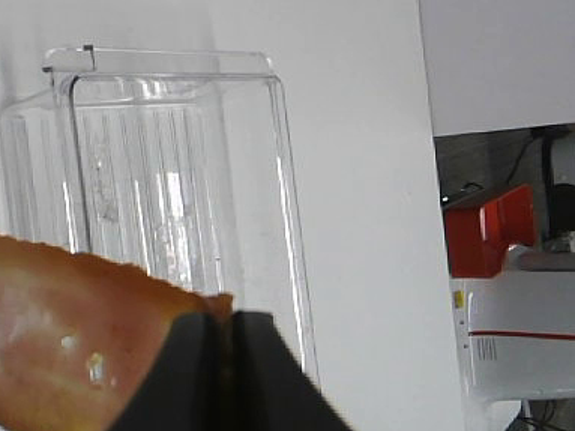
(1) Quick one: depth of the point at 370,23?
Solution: 0.540 m
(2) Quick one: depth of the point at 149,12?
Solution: 0.354 m
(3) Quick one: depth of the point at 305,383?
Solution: 0.095 m
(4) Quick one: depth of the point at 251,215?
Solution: 0.414 m
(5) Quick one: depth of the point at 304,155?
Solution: 0.463 m
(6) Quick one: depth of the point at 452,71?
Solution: 0.606 m
